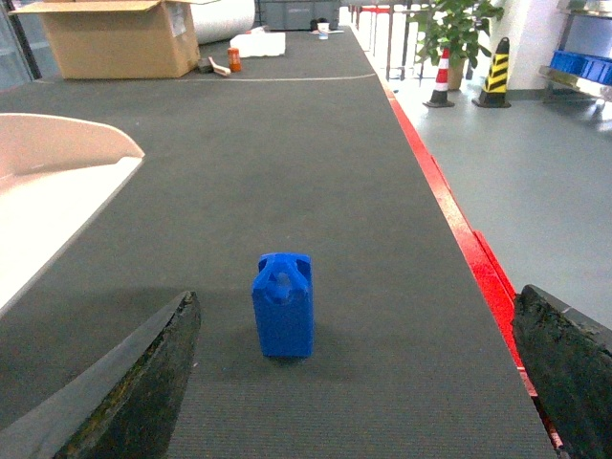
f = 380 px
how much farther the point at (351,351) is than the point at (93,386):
27 centimetres
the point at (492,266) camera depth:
45 centimetres
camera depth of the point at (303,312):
31 centimetres
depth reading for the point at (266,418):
29 centimetres
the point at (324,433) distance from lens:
28 centimetres
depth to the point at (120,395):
7 centimetres
